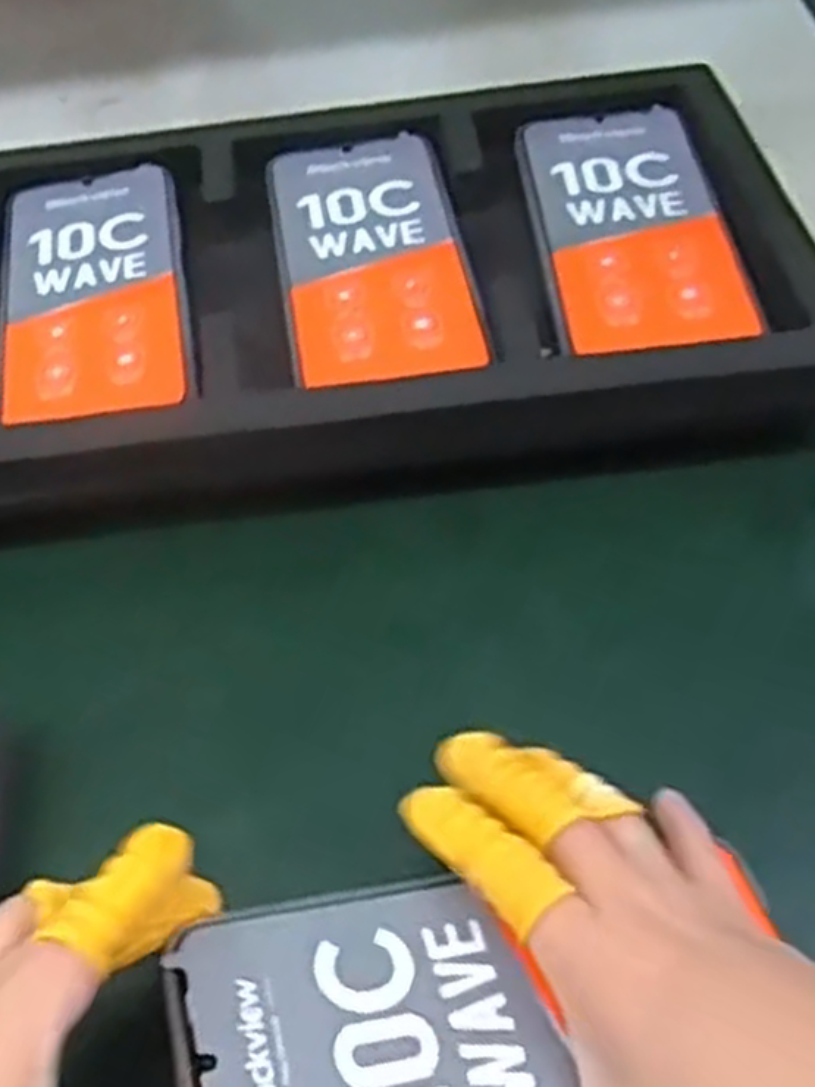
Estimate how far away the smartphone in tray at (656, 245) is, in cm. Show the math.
Edge pixels: (609, 114), (670, 347)
True size ≈ 10.3 cm
Apparent size = √((670 - 609)² + (347 - 114)²) = 241 px
Focal length ≈ 1130 px
Depth = focal length · true size / apparent size = 1130 · 10.3 / 241 = 48.3 cm
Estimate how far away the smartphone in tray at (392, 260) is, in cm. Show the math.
Edge pixels: (355, 144), (395, 379)
True size ≈ 10.3 cm
Apparent size = √((395 - 355)² + (379 - 144)²) = 238 px
Depth = focal length · true size / apparent size = 1130 · 10.3 / 238 = 48.9 cm
